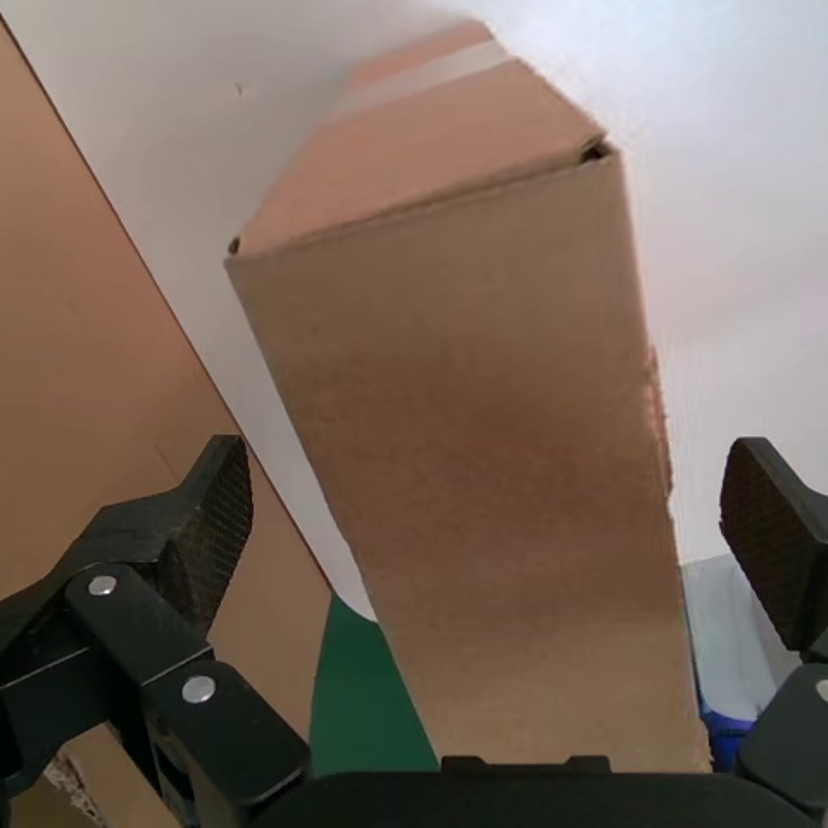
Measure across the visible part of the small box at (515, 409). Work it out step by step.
Physical size ≈ 5.1 cm
Endpoints: (304, 448), (659, 384)
Size in pixels = √((659 - 304)² + (448 - 384)²) = 361 px
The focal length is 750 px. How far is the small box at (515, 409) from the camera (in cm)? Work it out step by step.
Distance from the camera = focal length × physical size / size in pixels = 750 × 5.1 / 361 = 10.6 cm
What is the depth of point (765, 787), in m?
0.073
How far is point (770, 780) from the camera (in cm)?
7.2
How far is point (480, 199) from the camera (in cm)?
8.8
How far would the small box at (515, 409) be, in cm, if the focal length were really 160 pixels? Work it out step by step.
Distance from the camera = focal length × physical size / size in pixels = 160 × 5.1 / 361 = 2.3 cm
